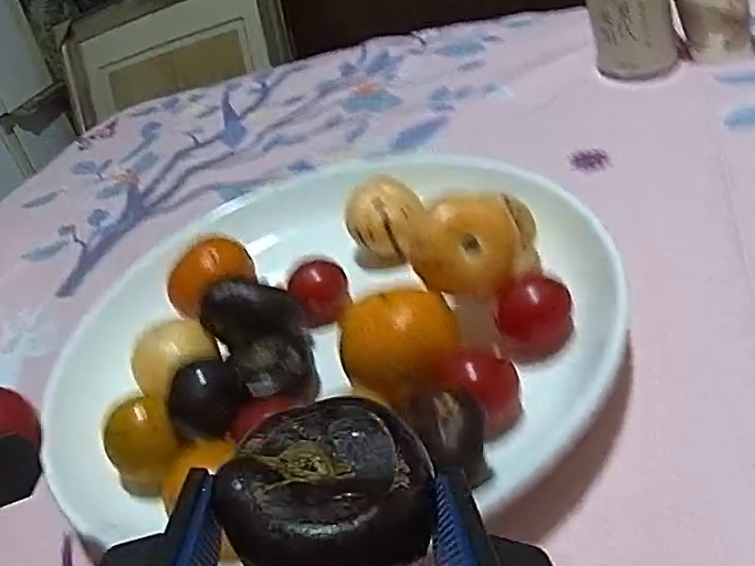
<question>If a scanner read this picture from top to bottom, which of the red tomato @ (x=535, y=317) or the dark fruit @ (x=321, y=502) would get scanned last?</question>
<answer>the dark fruit</answer>
<question>Sorting objects by depth in ascending order, with depth measured from the camera, which comes last, the dark fruit @ (x=321, y=502) or the red tomato @ (x=535, y=317)?</question>
<answer>the red tomato</answer>
<question>Which statement about distance from the camera is true: the red tomato @ (x=535, y=317) is nearer or the dark fruit @ (x=321, y=502) is nearer?</question>
<answer>the dark fruit is nearer</answer>
<question>In a pixel editor, which arrow, right or left, would you hold to drag a marker placed on the dark fruit @ (x=321, y=502) over to the red tomato @ (x=535, y=317)?</question>
<answer>right</answer>
<question>If crop_x is updated from the dark fruit @ (x=321, y=502)'s center x to the red tomato @ (x=535, y=317)'s center x, does the crop move toward the right or left?</question>
<answer>right</answer>
